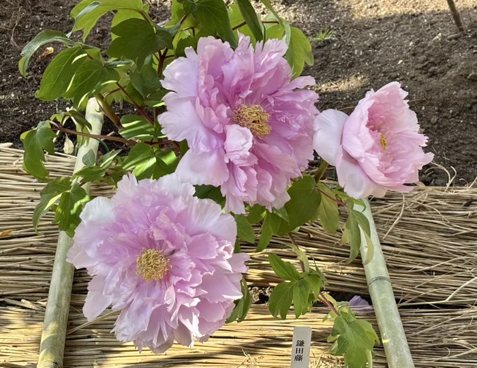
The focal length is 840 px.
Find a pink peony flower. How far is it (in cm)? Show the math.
Pixel: (159, 262)
Opposite edges: (104, 197), (214, 330)
Span in the image = sqrt((214 - 104)^2 + (330 - 197)^2) = 173 px
True span: about 17.4 cm
Distance = focal length * true span / span in the image = 840 * 17.4 / 173 = 84.5 cm
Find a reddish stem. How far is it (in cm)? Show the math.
Pixel: (91, 135)
Opposite edges: (48, 122), (135, 144)
Span in the image = sqrt((135 - 48)^2 + (144 - 122)^2) = 90 px
True span: about 11.8 cm
Distance = focal length * true span / span in the image = 840 * 11.8 / 90 = 110.1 cm
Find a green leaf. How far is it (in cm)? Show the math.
Pixel: (137, 40)
Opposite edges: (111, 43), (172, 37)
Span in the image = sqrt((172 - 111)^2 + (43 - 37)^2) = 61 px
True span: about 7.1 cm
Distance = focal length * true span / span in the image = 840 * 7.1 / 61 = 97.8 cm
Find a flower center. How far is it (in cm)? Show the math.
Pixel: (253, 120)
Opposite edges: (236, 110), (270, 131)
Span in the image = sqrt((270 - 236)^2 + (131 - 110)^2) = 40 px
True span: about 4.2 cm
Distance = focal length * true span / span in the image = 840 * 4.2 / 40 = 88.2 cm
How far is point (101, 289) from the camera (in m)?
0.86
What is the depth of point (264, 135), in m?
0.88
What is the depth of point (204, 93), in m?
0.83
